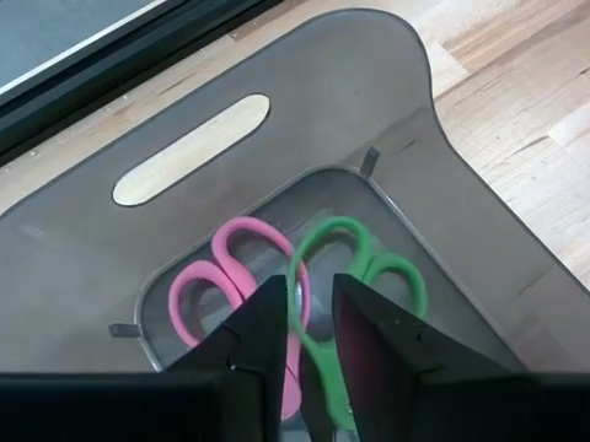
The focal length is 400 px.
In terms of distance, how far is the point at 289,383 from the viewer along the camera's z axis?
149mm

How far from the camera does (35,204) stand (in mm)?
107

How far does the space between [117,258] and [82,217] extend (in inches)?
0.99

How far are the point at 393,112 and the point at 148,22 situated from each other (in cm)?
14.4

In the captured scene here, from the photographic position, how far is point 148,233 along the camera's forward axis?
144 millimetres

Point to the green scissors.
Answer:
(358, 273)

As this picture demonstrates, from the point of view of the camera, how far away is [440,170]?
0.19 m

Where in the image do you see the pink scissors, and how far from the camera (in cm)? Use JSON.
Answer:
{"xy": [232, 283], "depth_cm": 16.1}

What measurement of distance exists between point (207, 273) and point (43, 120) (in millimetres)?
121

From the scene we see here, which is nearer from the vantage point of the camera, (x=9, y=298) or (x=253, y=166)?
(x=9, y=298)

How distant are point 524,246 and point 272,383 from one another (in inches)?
6.13

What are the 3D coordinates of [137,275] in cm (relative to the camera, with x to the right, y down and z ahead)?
(-6.3, 2.2, 15.5)

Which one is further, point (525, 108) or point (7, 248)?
point (525, 108)

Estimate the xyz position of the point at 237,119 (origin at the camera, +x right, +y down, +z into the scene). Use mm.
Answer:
(-29, -52, 202)

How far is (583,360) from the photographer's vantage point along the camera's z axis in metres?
0.16

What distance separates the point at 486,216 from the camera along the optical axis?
0.18m

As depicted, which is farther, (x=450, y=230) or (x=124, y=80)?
(x=124, y=80)

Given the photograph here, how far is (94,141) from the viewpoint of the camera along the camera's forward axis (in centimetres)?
20.0

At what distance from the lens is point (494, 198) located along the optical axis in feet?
0.61

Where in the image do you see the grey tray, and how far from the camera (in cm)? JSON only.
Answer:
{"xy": [460, 221], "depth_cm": 18.2}
